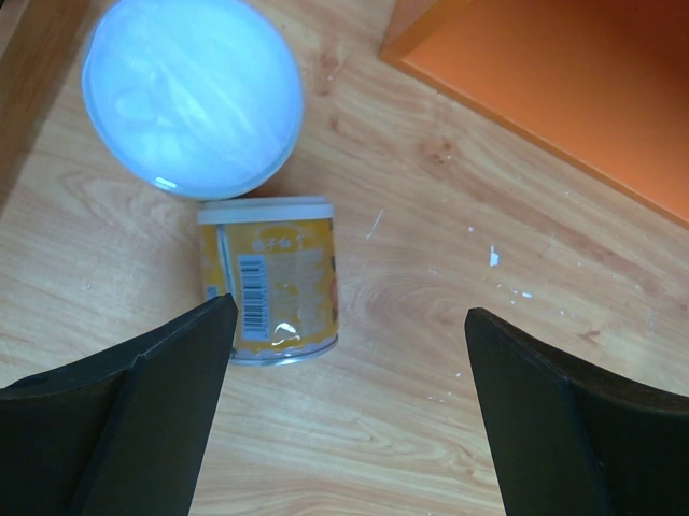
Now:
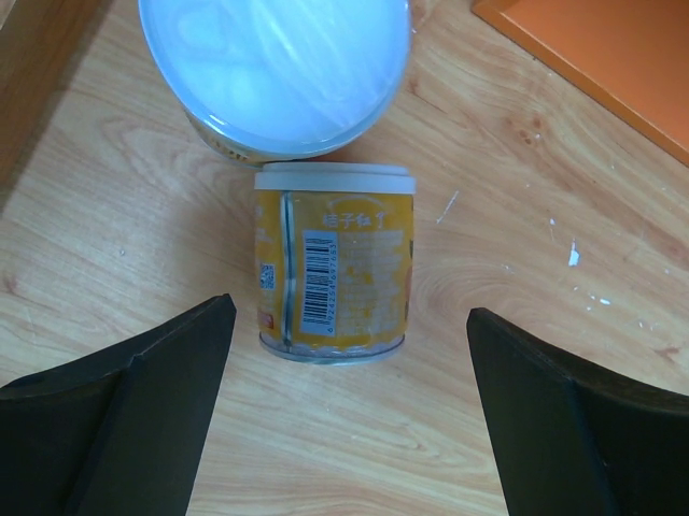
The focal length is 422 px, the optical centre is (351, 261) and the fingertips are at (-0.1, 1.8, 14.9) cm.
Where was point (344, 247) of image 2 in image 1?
[271, 266]
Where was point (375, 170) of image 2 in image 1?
[292, 201]
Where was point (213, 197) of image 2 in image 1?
[166, 232]
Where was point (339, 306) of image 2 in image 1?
[272, 316]
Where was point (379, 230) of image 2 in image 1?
[300, 250]
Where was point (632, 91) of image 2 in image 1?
[525, 114]
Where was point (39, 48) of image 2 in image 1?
[5, 122]
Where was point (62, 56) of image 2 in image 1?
[25, 123]
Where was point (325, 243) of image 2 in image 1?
[256, 264]
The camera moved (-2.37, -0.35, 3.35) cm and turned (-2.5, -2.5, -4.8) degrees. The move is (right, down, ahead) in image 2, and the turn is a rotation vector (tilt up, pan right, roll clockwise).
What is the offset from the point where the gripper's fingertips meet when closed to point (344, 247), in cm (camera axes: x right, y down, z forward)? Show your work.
Match in image 1: (271, 266)
Lens distortion: small
Corrected for the turn = (271, 266) rotated by (2.5, 2.5, 4.8) degrees = (290, 242)
Shift in x = 290 - 344 = -54 px
Pixels from centre = 290 - 351 = -61 px
Depth = (focal length * move right - pixels from centre * move ahead) / shift = (422 * (-2.37) - (-61) * 3.35) / (-54) = (-1000.14 - (-204.35)) / (-54) = -795.79 / (-54) = 14.7 cm
Right of the camera = (x - centre x) * depth / focal length = (344 - 351) * 14.7 / 422 = -0.2 cm
Down from the camera = (y - centre y) * depth / focal length = (247 - 261) * 14.7 / 422 = -0.5 cm
Offset = (right, down, depth) - fingertips = (-0.2, -0.5, 14.7) - (-0.1, 1.8, 14.9) = (-0.1, -2.3, -0.2) cm
Between the fingers? no
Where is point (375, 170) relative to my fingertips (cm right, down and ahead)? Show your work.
Match in image 1: (292, 201)
Lens distortion: small
Corrected for the turn = (292, 201) rotated by (2.5, 2.5, 4.8) degrees = (316, 178)
Shift in x = 316 - 375 = -59 px
Pixels from centre = 316 - 351 = -35 px
Depth = (focal length * move right - pixels from centre * move ahead) / shift = (422 * (-2.37) - (-35) * 3.35) / (-59) = (-1000.14 - (-117.25)) / (-59) = -882.89 / (-59) = 15.0 cm
Right of the camera = (x - centre x) * depth / focal length = (375 - 351) * 15.0 / 422 = 0.9 cm
Down from the camera = (y - centre y) * depth / focal length = (170 - 261) * 15.0 / 422 = -3.2 cm
Offset = (right, down, depth) - fingertips = (0.9, -3.2, 15.0) - (-0.1, 1.8, 14.9) = (1.0, -5.0, 0.1) cm
Between the fingers? no
